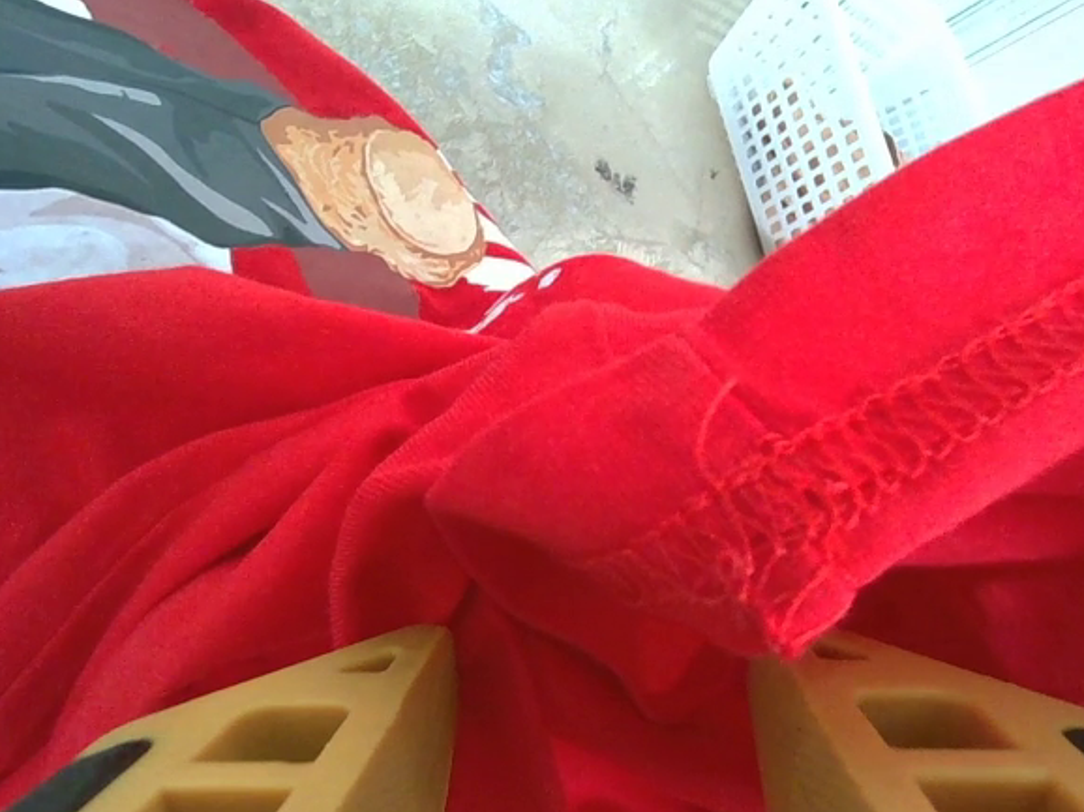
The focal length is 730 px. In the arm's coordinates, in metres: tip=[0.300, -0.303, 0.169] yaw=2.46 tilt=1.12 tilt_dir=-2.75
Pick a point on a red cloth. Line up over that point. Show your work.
Red cloth: pixel (646, 482)
Spot straight below the gripper: (595, 652)
Error right in the image: about -0.024 m, after correcting for the viewing angle (in raw pixels, the point is right of the landing spot)
Error up in the image: about 0.009 m
Image right, in the arm's axes = (cos(yaw), sin(yaw)) = (cos(2.46), sin(2.46)) = (-0.777, 0.630)
Image up, in the arm's axes = (-sin(yaw), cos(yaw)) = (-0.630, -0.777)
Move = error right * image right + error up * image up = -0.024 * (-0.777, 0.630) + 0.009 * (-0.630, -0.777) = (0.013, -0.022) m
Goal = tip + move = (0.300, -0.303) + (0.013, -0.022) = (0.313, -0.325) m
Length of the move = sqrt(0.013^2 + (-0.022)^2) = 0.026 m
Lined up to begin with (within 0.02 m)? 0.026 >= 0.02, so no
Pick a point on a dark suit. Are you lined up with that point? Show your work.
Dark suit: pixel (104, 119)
Spot straight below the gripper: (595, 652)
Error right in the image: about -0.065 m
Error up in the image: about 0.123 m
Image right, in the arm's axes = (cos(yaw), sin(yaw)) = (cos(2.46), sin(2.46)) = (-0.777, 0.630)
Image up, in the arm's axes = (-sin(yaw), cos(yaw)) = (-0.630, -0.777)
Move = error right * image right + error up * image up = -0.065 * (-0.777, 0.630) + 0.123 * (-0.630, -0.777) = (-0.027, -0.137) m
Goal = tip + move = (0.300, -0.303) + (-0.027, -0.137) = (0.273, -0.440) m
Length of the move = sqrt((-0.027)^2 + (-0.137)^2) = 0.140 m
Lined up (within 0.02 m)? 0.140 >= 0.02, so no
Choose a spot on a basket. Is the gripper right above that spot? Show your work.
Basket: pixel (837, 79)
Spot straight below the gripper: (595, 652)
Error right in the image: about 0.223 m
Error up in the image: about 0.315 m
Image right, in the arm's axes = (cos(yaw), sin(yaw)) = (cos(2.46), sin(2.46)) = (-0.777, 0.630)
Image up, in the arm's axes = (-sin(yaw), cos(yaw)) = (-0.630, -0.777)
Move = error right * image right + error up * image up = 0.223 * (-0.777, 0.630) + 0.315 * (-0.630, -0.777) = (-0.372, -0.104) m
Goal = tip + move = (0.300, -0.303) + (-0.372, -0.104) = (-0.072, -0.407) m
Length of the move = sqrt((-0.372)^2 + (-0.104)^2) = 0.386 m
Lined up (within 0.02 m)? 0.386 >= 0.02, so no
